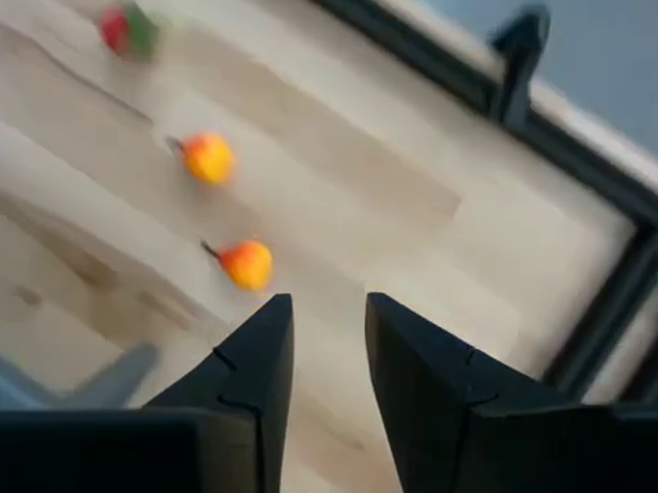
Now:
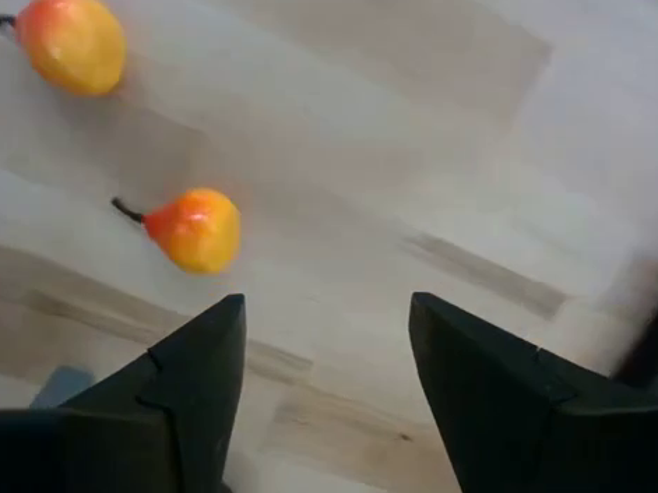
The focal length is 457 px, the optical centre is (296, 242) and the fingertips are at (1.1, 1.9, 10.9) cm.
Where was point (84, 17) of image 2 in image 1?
[216, 149]
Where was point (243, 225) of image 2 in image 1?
[274, 266]
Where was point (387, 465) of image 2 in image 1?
[346, 468]
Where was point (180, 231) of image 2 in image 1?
[239, 262]
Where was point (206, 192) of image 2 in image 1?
[257, 243]
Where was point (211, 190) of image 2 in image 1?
[260, 243]
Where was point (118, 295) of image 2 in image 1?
[190, 300]
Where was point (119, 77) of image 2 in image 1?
[225, 178]
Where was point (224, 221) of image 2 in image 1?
[264, 260]
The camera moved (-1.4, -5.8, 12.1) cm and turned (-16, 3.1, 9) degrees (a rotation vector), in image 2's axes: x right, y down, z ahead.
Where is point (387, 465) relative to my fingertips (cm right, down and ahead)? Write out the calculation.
Same point in image 1: (346, 468)
Lens distortion: small
With the camera's turn undone = (346, 468) rotated by (16, -3.1, -9) degrees = (340, 317)
Shift in y = 317 - 465 = -148 px
Pixels from centre = 317 - 242 = 75 px
Depth = (focal length * move down - pixels from centre * move ahead) / shift = (457 * (-5.8) - 75 * 12.1) / (-148) = (-2650.6 - 907.5) / (-148) = -3558.1 / (-148) = 24.0 cm
Right of the camera: about 4.9 cm
Down from the camera: about 11.9 cm
From the fingertips = (right, down, depth) - fingertips = (4.9, 11.9, 24.0) - (1.1, 1.9, 10.9) = (3.8, 10.0, 13.1) cm
Between the fingers? no
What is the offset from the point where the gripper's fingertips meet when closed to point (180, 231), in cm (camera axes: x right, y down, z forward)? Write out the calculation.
Same point in image 1: (239, 262)
Lens distortion: small
With the camera's turn undone = (239, 262) rotated by (16, -3.1, -9) degrees = (206, 144)
Shift in y = 144 - 231 = -87 px
Pixels from centre = 144 - 242 = -98 px
Depth = (focal length * move down - pixels from centre * move ahead) / shift = (457 * (-5.8) - (-98) * 12.1) / (-87) = (-2650.6 - (-1185.8)) / (-87) = -1464.8 / (-87) = 16.8 cm
Right of the camera = (x - centre x) * depth / focal length = (180 - 296) * 16.8 / 457 = -4.3 cm
Down from the camera = (y - centre y) * depth / focal length = (231 - 242) * 16.8 / 457 = -0.4 cm
From the fingertips = (right, down, depth) - fingertips = (-4.3, -0.4, 16.8) - (1.1, 1.9, 10.9) = (-5.4, -2.3, 5.9) cm
Between the fingers? no
